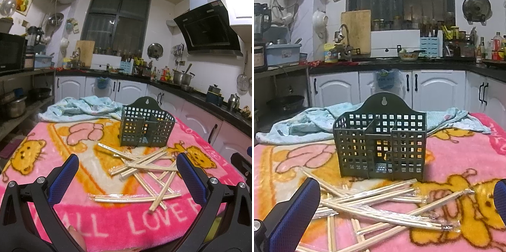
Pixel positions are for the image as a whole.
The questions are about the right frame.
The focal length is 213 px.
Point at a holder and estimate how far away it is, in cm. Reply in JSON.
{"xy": [379, 149], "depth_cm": 41.9}
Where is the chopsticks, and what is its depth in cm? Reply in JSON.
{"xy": [374, 213], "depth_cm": 30.2}
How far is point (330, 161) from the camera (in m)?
0.478
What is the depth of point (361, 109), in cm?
44.5
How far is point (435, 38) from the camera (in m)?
1.974
